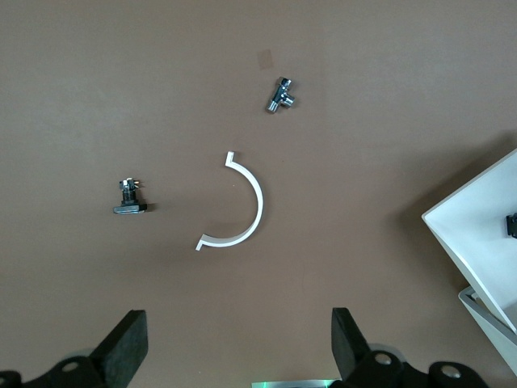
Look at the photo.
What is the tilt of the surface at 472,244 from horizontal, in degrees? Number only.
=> 10
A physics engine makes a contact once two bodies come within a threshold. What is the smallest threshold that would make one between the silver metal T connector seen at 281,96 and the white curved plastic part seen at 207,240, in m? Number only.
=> 0.101
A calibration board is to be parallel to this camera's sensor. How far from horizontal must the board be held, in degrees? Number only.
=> 12
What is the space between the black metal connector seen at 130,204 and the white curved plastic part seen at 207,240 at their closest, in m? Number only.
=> 0.112
